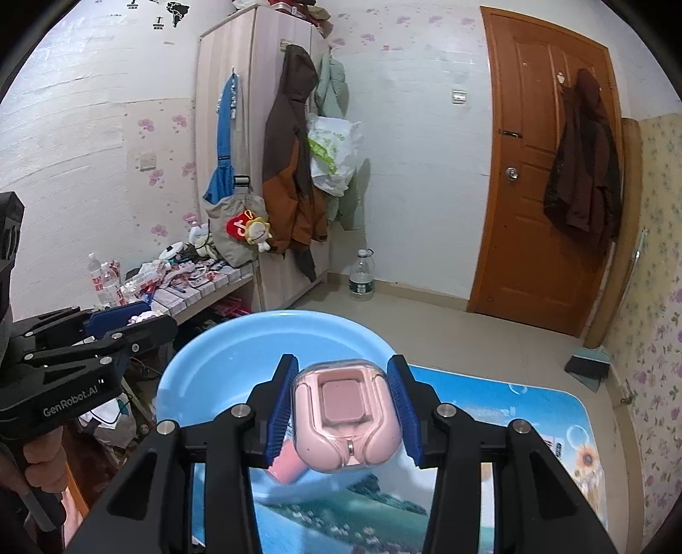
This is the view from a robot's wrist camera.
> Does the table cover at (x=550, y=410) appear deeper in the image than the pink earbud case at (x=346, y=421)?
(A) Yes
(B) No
A
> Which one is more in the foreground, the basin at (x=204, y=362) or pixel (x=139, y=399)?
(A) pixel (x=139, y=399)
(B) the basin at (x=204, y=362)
B
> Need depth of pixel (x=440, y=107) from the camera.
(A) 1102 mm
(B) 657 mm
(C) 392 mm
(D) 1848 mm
A
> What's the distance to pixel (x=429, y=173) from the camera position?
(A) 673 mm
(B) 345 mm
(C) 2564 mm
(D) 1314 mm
D
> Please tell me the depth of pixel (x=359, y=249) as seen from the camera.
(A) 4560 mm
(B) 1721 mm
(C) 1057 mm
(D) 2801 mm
B
